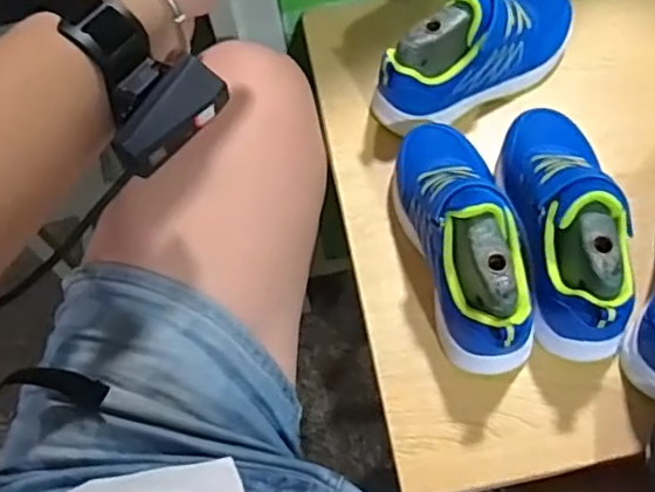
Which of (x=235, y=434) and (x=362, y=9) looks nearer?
(x=235, y=434)

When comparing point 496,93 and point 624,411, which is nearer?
point 624,411

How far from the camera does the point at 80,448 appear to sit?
43.0cm

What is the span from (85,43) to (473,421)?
347mm

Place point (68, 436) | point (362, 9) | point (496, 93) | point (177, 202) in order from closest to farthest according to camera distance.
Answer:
point (68, 436), point (177, 202), point (496, 93), point (362, 9)

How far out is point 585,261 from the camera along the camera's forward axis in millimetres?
442

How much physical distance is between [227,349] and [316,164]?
7.30 inches

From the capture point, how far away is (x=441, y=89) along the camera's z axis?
56.1 cm

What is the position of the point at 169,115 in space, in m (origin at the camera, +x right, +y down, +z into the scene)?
(-0.087, -0.072, 0.375)

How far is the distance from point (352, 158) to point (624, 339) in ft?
0.867

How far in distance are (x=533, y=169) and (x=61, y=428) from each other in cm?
37.2

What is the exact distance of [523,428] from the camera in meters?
0.471

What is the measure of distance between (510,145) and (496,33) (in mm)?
94

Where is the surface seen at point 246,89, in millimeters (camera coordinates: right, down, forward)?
(-62, -120, 522)

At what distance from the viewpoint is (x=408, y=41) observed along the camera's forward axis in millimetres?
532

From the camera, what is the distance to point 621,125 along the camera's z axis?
593mm

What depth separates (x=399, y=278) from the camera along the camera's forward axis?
0.529m

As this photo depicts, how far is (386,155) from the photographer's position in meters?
0.586

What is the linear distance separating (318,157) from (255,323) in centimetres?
15.8

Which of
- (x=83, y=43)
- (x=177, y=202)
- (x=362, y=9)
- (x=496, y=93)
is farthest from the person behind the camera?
(x=362, y=9)

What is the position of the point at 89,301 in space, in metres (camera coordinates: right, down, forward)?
(-0.159, 0.037, 0.460)

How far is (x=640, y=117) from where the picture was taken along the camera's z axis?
1.950 feet

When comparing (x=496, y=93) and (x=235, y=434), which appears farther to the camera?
(x=496, y=93)
